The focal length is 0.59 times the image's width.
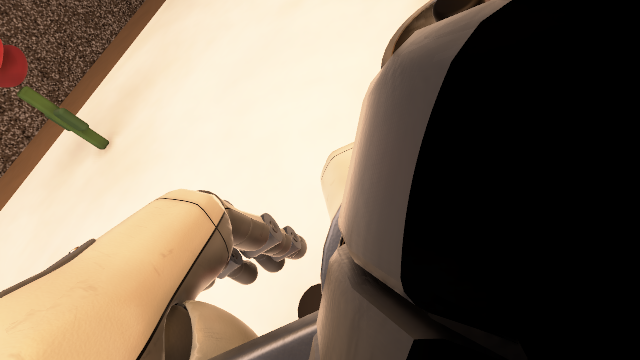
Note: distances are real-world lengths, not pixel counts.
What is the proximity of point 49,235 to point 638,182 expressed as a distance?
0.895 m

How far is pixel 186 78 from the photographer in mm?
808

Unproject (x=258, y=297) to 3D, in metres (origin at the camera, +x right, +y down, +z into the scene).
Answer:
(-0.061, 0.117, 0.383)

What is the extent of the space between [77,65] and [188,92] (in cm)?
490.5

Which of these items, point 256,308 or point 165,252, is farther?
point 256,308

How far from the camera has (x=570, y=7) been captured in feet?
0.066

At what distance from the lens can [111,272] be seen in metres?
0.085

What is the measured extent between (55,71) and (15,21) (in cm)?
59.7

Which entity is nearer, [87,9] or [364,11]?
[364,11]

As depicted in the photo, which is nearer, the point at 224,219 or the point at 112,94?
the point at 224,219

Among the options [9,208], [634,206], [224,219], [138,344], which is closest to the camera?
[634,206]

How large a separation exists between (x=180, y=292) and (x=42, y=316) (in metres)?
0.032

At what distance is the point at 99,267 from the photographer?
86 mm

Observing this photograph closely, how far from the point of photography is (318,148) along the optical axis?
45.9 centimetres

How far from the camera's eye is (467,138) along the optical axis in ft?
0.184

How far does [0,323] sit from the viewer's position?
0.066 m

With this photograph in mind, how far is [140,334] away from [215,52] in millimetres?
804

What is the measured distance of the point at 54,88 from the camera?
177.42 inches

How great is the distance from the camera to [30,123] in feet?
14.266

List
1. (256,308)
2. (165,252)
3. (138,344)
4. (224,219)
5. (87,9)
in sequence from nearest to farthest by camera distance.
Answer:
(138,344) < (165,252) < (224,219) < (256,308) < (87,9)

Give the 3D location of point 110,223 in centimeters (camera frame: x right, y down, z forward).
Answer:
(-34.6, 7.2, 63.4)

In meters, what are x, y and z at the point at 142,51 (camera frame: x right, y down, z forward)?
(-0.511, -0.370, 1.105)

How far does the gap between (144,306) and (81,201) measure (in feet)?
2.594
